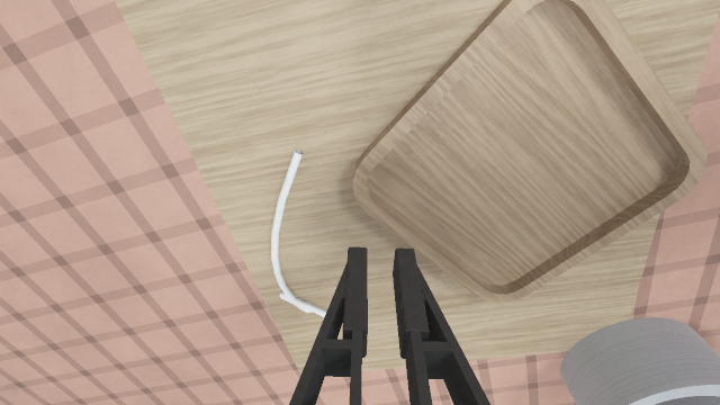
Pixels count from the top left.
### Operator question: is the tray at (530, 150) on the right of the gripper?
Yes.

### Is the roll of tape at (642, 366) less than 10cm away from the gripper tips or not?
No.

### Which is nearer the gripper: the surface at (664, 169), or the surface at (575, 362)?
That would be the surface at (664, 169).

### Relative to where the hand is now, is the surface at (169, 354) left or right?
Left, I think.

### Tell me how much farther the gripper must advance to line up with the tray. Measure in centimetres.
I'd say 4.4cm.

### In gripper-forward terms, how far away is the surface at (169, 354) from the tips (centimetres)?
Approximately 4.0cm.

